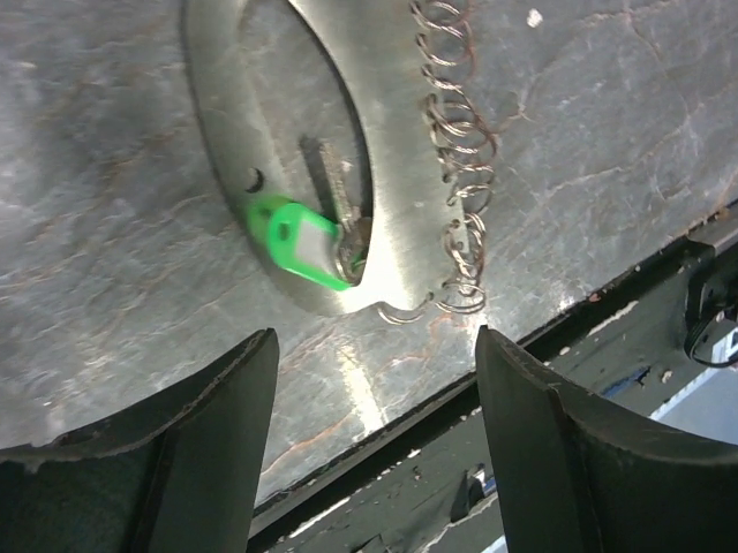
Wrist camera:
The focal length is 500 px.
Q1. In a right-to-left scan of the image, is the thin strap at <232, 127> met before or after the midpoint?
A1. after

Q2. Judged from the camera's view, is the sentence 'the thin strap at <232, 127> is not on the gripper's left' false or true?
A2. false

